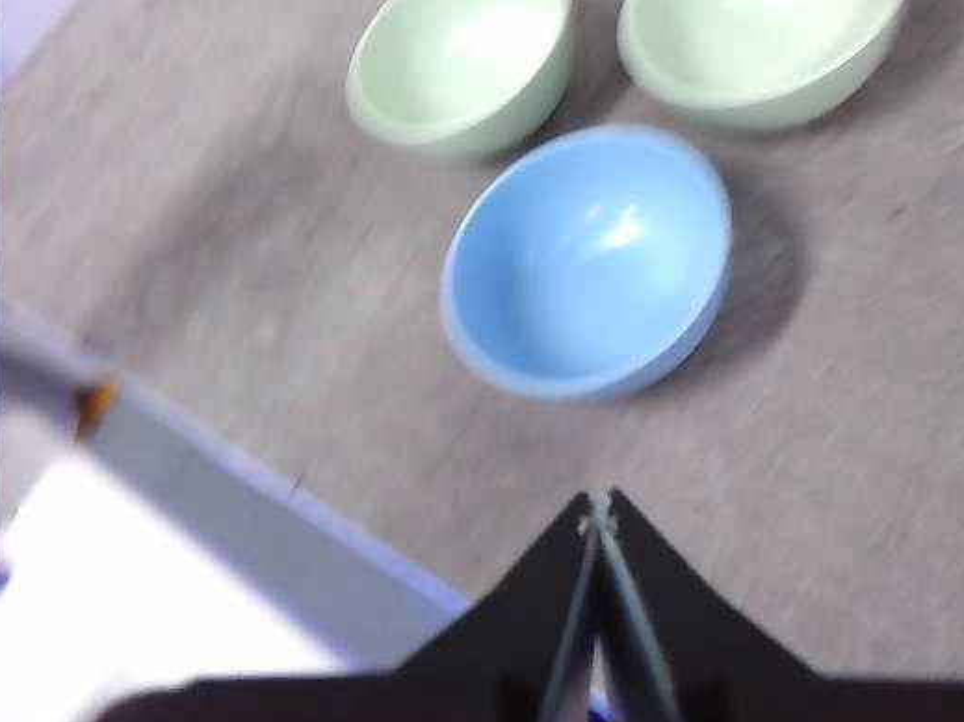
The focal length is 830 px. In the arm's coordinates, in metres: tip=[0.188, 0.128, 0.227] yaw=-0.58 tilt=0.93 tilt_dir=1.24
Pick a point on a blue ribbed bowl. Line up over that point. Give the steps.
Blue ribbed bowl: at (586, 264)
Spot straight below the gripper: (777, 701)
Gap right in the image: about -0.076 m
Gap up in the image: about 0.209 m
Image right, in the arm's axes = (cos(yaw), sin(yaw)) = (cos(-0.58), sin(-0.58)) = (0.836, -0.548)
Image up, in the arm's axes = (-sin(yaw), cos(yaw)) = (0.548, 0.836)
Move = gap right * image right + gap up * image up = -0.076 * (0.836, -0.548) + 0.209 * (0.548, 0.836) = (0.051, 0.216) m
Target = tip + move = (0.188, 0.128) + (0.051, 0.216) = (0.239, 0.344) m
Distance to move = sqrt(0.051^2 + 0.216^2) = 0.222 m
Lined up already (within 0.02 m)? 0.222 >= 0.02, so no
